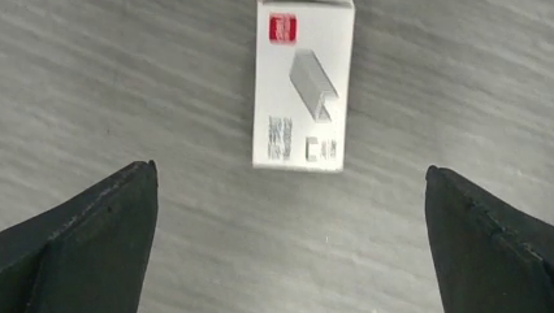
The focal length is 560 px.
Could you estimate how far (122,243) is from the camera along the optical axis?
0.125 meters

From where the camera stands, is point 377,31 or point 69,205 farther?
point 377,31

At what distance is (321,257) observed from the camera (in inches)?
8.47

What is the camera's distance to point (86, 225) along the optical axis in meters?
0.104

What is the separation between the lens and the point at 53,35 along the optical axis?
19.3 centimetres

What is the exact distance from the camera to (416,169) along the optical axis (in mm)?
202

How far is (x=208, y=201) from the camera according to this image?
0.210m

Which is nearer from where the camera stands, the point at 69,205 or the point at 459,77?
the point at 69,205

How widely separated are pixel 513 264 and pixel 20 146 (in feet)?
0.582

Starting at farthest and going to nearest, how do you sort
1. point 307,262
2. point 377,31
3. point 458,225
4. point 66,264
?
point 307,262 > point 377,31 > point 458,225 > point 66,264

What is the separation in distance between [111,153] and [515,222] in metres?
0.148

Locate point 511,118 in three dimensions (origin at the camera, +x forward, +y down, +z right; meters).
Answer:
(0.193, -0.013, 0.082)

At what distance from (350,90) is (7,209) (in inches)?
5.34

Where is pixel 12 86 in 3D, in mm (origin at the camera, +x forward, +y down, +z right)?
(200, -25, -93)

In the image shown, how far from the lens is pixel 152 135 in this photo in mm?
203

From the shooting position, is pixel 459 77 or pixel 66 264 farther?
pixel 459 77

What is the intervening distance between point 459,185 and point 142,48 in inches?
4.67

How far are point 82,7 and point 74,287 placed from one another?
0.120m

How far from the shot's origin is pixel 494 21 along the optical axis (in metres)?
0.183

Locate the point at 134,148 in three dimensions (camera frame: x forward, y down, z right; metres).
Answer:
(0.205, -0.003, -0.051)

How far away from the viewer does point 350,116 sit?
197mm

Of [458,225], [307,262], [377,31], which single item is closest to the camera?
[458,225]

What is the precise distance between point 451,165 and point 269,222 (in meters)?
0.070
